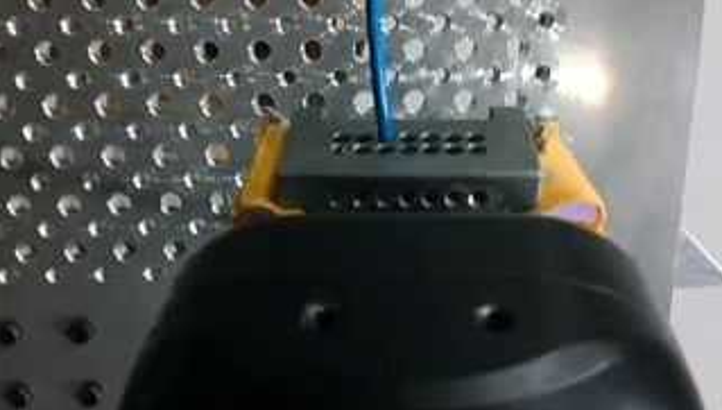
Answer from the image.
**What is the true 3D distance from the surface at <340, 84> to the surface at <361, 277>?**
About 19.9cm

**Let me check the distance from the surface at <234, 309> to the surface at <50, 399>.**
About 27.1cm

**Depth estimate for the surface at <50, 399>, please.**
About 30.3cm

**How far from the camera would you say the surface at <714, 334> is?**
About 31.7cm

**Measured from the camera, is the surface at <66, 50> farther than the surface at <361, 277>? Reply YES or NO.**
YES

